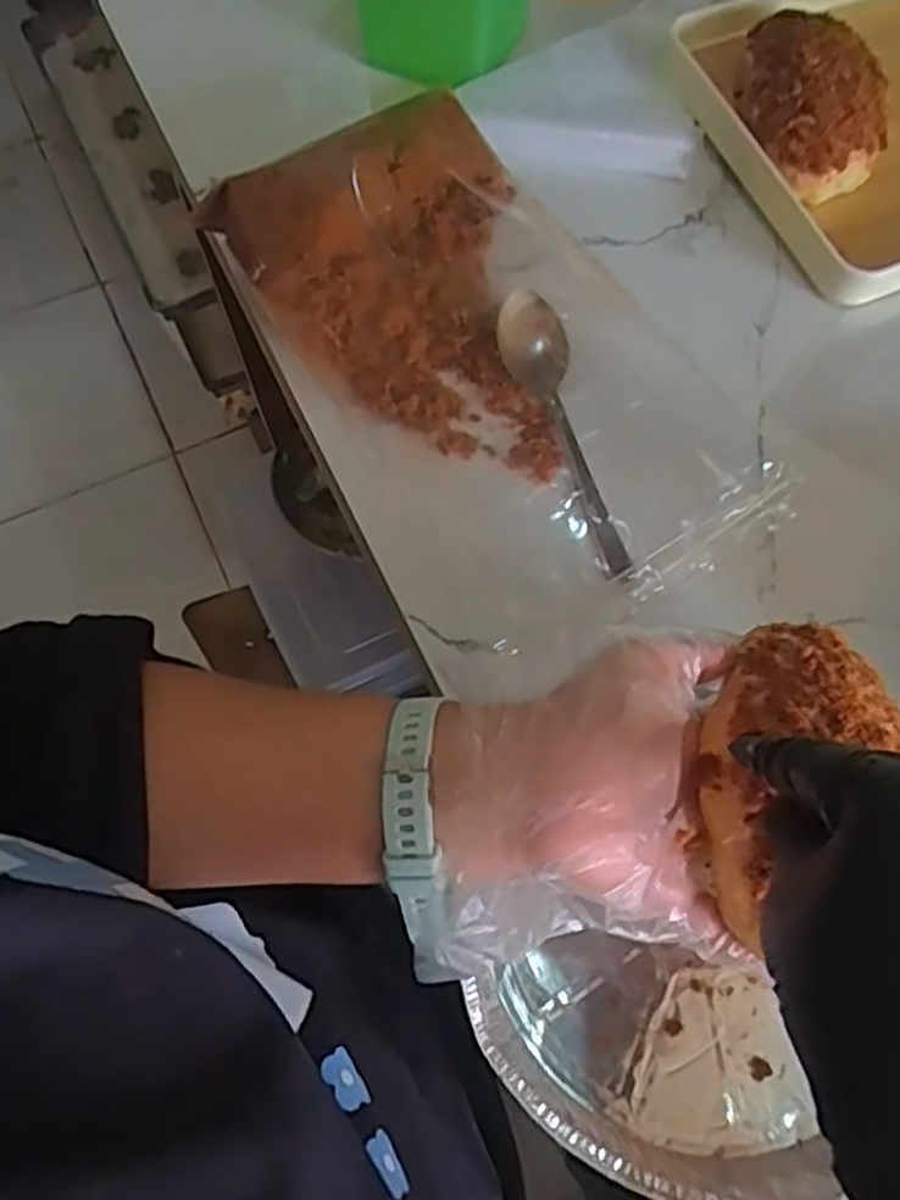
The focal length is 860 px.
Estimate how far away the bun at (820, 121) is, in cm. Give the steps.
Endpoints: (810, 13), (810, 208)
Real size: about 12.0 cm
Size in the image = 208 - 13 = 195 px
Depth = focal length * real size / size in the image = 860 * 12.0 / 195 = 52.9 cm
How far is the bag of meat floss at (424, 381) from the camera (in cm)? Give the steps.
Endpoints: (419, 96), (708, 635)
Real size: about 31.9 cm
Size in the image = sqrt((708 - 419)^2 + (635 - 96)^2) = 612 px
Depth = focal length * real size / size in the image = 860 * 31.9 / 612 = 44.8 cm
